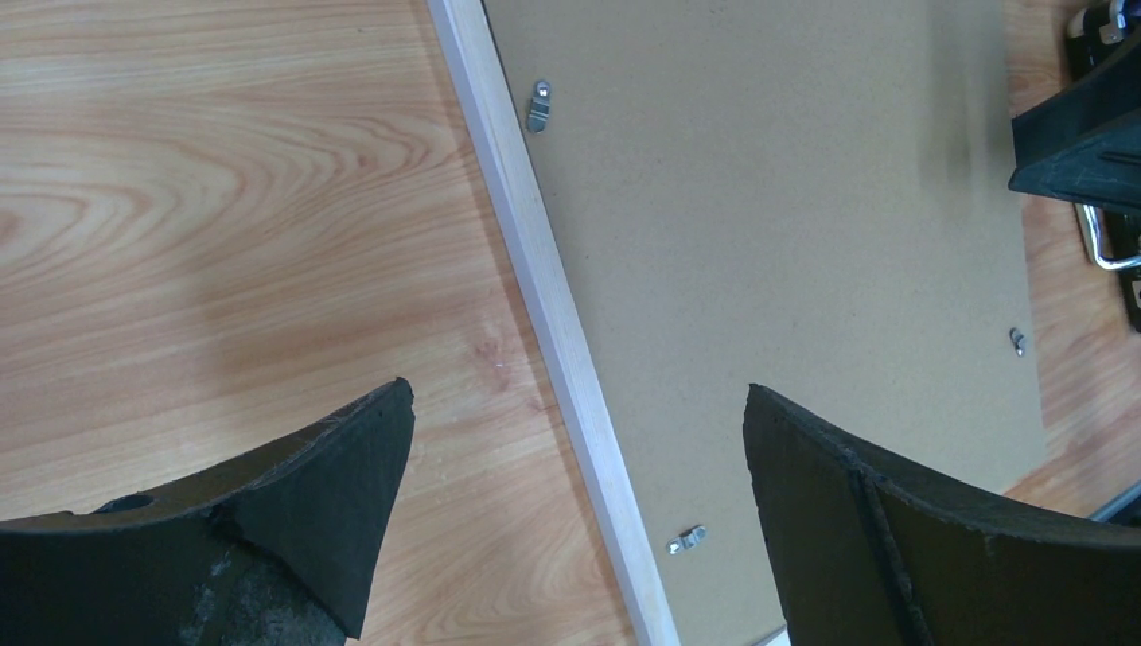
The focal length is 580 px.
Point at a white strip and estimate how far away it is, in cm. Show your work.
Position in the image: (521, 207)
Opposite edges: (535, 328), (576, 315)
Size in pixels = √((576 - 535)² + (328 - 315)²) = 43 px
Real size ≈ 2.0 cm
Distance = focal length · real size / size in pixels = 580 · 2.0 / 43 = 27.0 cm
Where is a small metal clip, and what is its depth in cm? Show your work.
Position in the image: (540, 97)
Opposite edges: (535, 132), (545, 81)
Size in pixels = √((545 - 535)² + (132 - 81)²) = 52 px
Real size ≈ 2.3 cm
Distance = focal length · real size / size in pixels = 580 · 2.3 / 52 = 25.7 cm
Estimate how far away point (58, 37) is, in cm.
19.0
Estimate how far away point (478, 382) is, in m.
0.263
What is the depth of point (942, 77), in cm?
36.2
